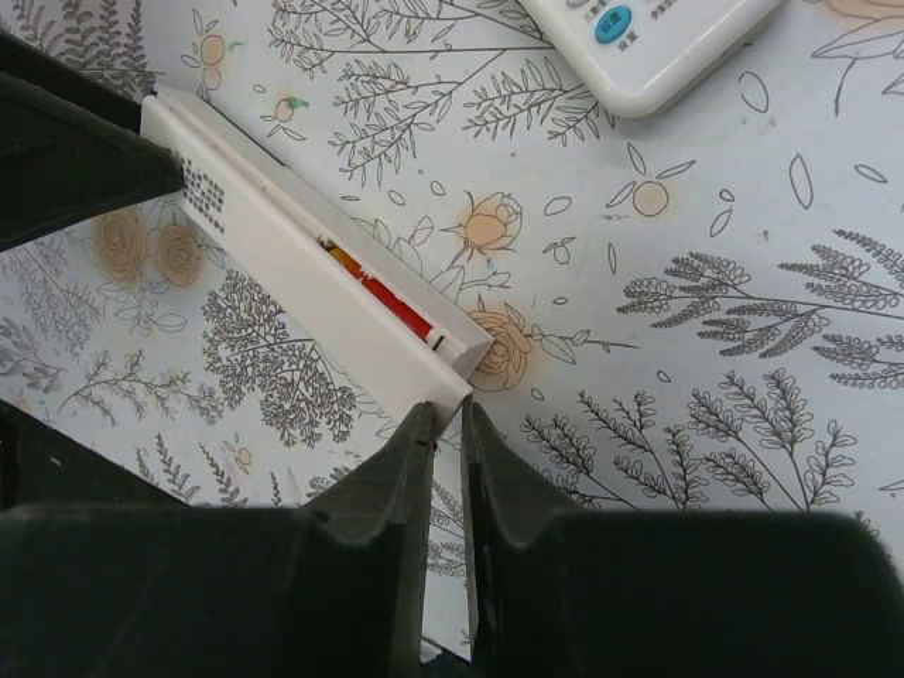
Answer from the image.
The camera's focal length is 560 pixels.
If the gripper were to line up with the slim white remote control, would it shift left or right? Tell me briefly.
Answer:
Looks like right.
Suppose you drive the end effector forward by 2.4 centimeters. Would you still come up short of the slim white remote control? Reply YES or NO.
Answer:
YES
